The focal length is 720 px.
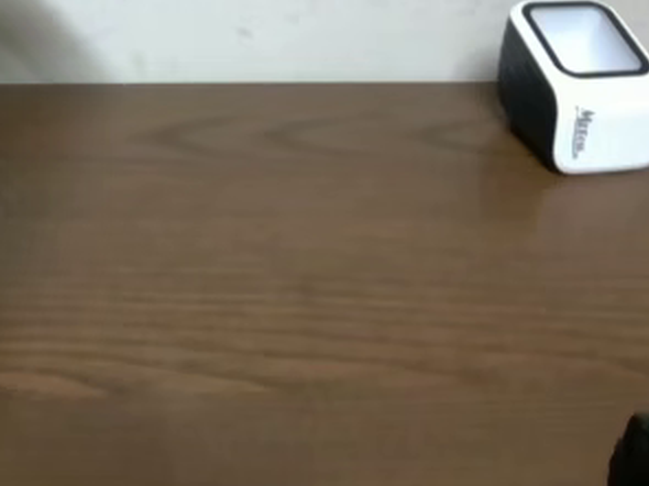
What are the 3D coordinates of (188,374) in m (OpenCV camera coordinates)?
(-0.064, 0.061, 0.333)

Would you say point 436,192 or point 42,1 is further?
point 42,1

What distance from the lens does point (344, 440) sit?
30.9 cm

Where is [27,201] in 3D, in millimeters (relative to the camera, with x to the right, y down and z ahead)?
(-191, -27, 444)

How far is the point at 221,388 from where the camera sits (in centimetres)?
32.8

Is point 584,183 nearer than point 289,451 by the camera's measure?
No

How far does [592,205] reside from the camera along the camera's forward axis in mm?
475

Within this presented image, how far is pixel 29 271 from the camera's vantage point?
15.21 inches

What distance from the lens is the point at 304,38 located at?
597 millimetres

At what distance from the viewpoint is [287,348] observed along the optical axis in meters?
0.351

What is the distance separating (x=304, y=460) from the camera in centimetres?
29.9

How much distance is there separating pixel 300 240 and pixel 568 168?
0.201m

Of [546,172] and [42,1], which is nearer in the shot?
[546,172]

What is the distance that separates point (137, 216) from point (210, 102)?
6.86 inches

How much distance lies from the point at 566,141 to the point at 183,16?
0.315 meters

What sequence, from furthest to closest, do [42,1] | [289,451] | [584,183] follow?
1. [42,1]
2. [584,183]
3. [289,451]

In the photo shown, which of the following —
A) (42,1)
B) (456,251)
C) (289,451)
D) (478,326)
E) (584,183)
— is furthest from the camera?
(42,1)

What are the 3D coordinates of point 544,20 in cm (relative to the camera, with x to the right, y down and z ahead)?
(15.8, -16.1, 52.1)

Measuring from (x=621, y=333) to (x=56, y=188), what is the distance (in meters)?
0.347

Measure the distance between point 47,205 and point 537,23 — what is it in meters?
0.363

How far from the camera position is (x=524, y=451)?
31.1cm

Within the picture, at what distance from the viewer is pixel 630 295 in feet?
1.317

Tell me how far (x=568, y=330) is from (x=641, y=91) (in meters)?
0.199
